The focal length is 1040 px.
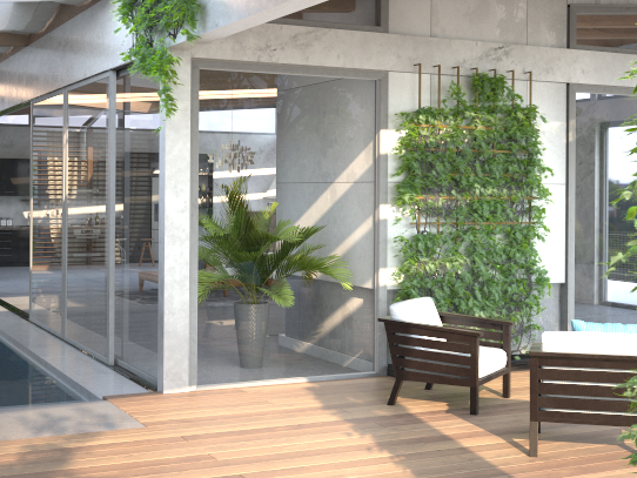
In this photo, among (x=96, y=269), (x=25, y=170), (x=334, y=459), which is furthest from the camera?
(x=25, y=170)

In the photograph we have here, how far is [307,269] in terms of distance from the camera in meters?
8.79

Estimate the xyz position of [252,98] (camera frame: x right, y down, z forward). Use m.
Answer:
(-0.55, -1.16, 8.50)

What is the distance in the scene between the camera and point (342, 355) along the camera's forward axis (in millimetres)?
8974

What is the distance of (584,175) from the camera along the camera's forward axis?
10097 mm

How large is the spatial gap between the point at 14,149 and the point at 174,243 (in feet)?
50.4

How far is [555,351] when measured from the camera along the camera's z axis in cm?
629

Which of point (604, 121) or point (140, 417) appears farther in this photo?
point (604, 121)

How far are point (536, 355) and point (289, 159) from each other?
10.4ft

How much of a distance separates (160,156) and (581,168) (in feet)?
13.8

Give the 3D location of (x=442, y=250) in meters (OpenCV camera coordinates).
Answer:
(1.11, 0.10, 9.37)

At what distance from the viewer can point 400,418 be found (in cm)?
739

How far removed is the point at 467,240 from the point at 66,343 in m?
4.53

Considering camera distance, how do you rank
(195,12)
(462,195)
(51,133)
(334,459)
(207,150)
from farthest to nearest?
(51,133), (462,195), (207,150), (195,12), (334,459)

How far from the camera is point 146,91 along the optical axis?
8.87m

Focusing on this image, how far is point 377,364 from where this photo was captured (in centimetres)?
910

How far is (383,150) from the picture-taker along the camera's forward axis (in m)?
9.03

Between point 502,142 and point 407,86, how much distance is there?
3.44 ft

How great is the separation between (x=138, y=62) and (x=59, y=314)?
14.6 feet

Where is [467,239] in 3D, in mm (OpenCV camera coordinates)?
(1296, -2, 9119)

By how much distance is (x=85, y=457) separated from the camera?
6238mm

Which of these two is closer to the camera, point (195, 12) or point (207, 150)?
point (195, 12)

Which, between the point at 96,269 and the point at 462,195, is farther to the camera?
the point at 96,269
